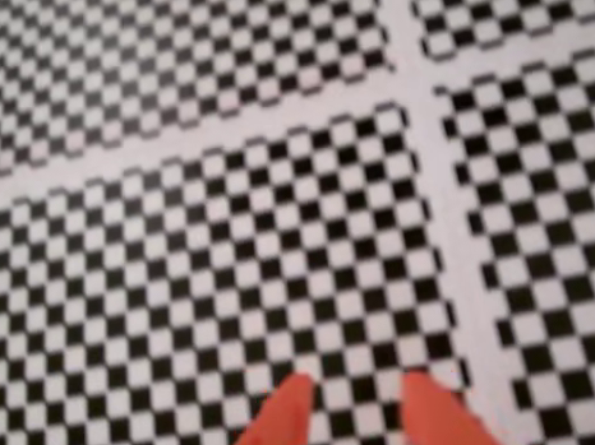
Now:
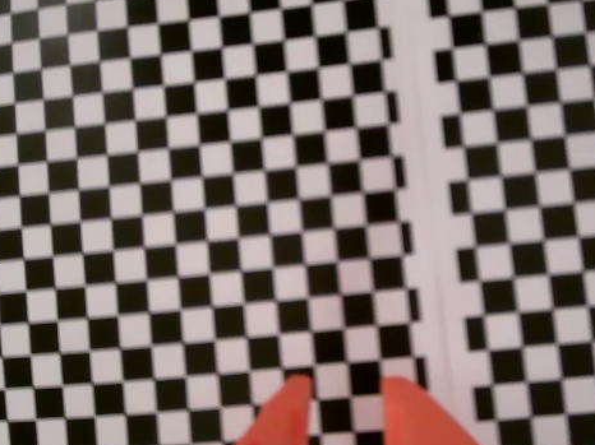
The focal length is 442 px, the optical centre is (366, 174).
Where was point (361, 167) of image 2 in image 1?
[418, 317]
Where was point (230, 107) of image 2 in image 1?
[308, 275]
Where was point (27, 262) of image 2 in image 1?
[153, 420]
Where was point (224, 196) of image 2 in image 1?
[307, 352]
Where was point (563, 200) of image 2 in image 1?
out of view
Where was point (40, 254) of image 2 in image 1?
[164, 412]
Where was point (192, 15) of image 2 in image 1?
[276, 206]
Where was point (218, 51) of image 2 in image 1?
[297, 231]
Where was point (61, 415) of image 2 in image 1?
out of view
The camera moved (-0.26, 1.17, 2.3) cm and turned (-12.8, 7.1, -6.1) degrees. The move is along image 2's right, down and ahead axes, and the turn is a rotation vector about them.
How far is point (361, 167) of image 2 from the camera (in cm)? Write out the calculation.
Same point in image 1: (418, 317)
Lens distortion: small
Corrected for the turn = (418, 317) rotated by (12.8, -7.1, 6.1) degrees = (352, 215)
Parallax in y = 215 - 167 = 48 px
Pixels from centre = 215 - 174 = 41 px
Depth = (focal length × move down - pixels from centre × move ahead) / parallax = (442 × 1.17 - 41 × 2.3) / 48 = (517.14 - 94.3) / 48 = 422.84 / 48 = 8.8 cm
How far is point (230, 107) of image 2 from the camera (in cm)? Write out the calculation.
Same point in image 1: (308, 275)
Lens distortion: small
Corrected for the turn = (308, 275) rotated by (12.8, -7.1, 6.1) degrees = (248, 166)
Parallax in y = 166 - 107 = 59 px
Pixels from centre = 166 - 174 = -8 px
Depth = (focal length × move down - pixels from centre × move ahead) / parallax = (442 × 1.17 - (-8) × 2.3) / 59 = (517.14 - (-18.4)) / 59 = 535.54 / 59 = 9.1 cm
